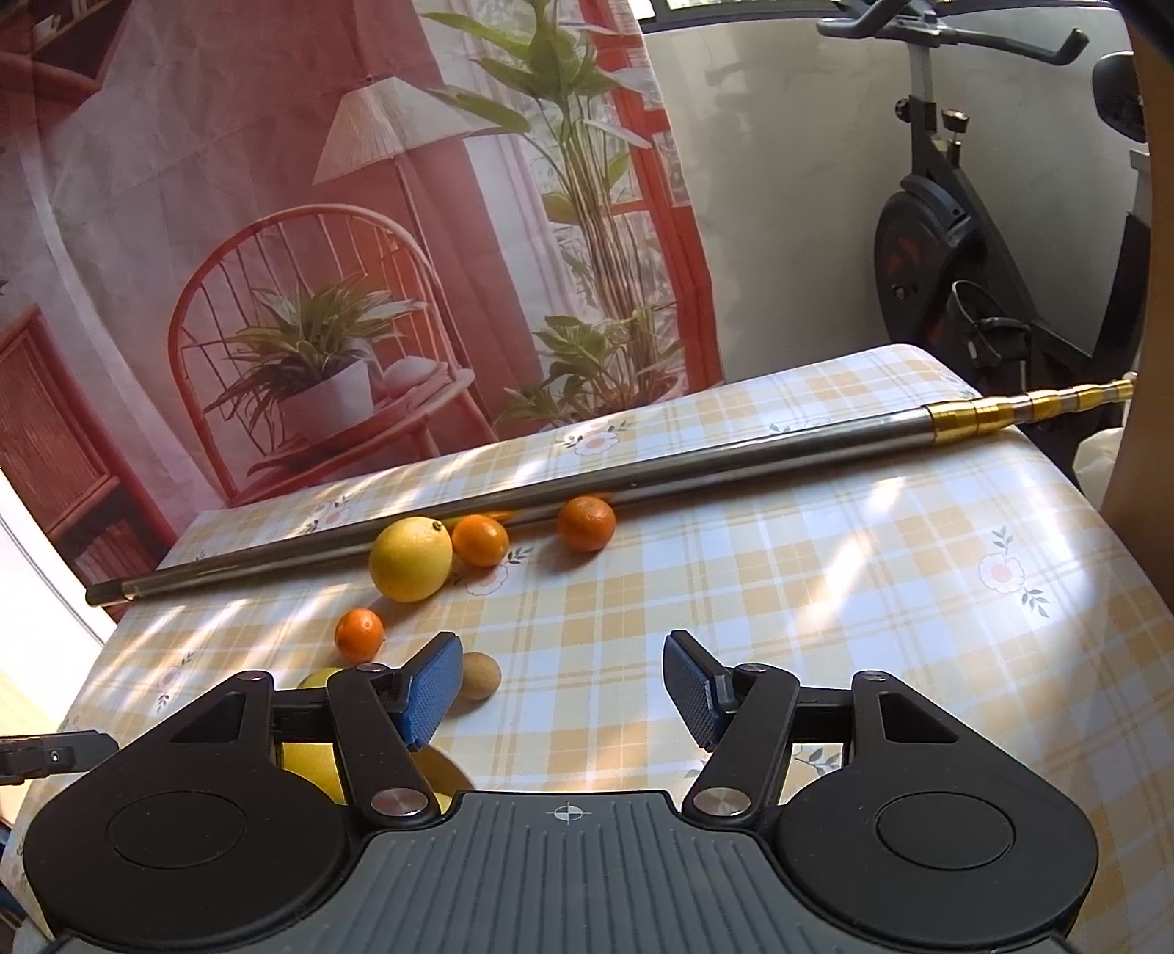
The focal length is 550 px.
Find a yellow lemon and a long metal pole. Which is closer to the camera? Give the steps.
Yellow lemon: at (409, 564), depth: about 34.2 cm
Long metal pole: at (943, 422), depth: about 31.0 cm
Compare the depths: 31.0 < 34.2
Closer to the camera: long metal pole
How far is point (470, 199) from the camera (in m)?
0.699
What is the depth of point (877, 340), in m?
1.256
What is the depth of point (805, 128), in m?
0.990
